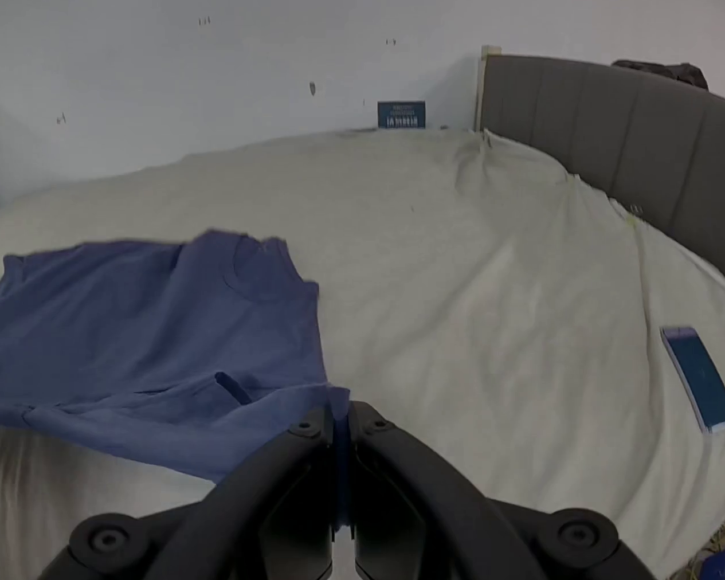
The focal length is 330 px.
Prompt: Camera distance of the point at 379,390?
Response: Depth: 279 millimeters.

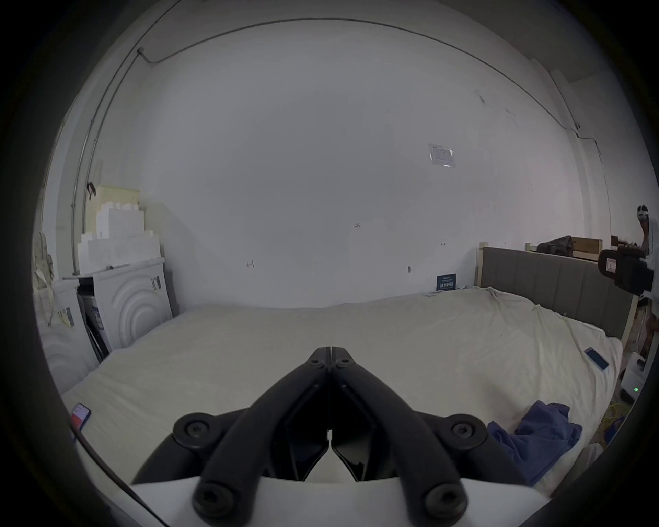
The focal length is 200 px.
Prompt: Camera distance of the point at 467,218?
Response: Depth: 1164 millimeters.

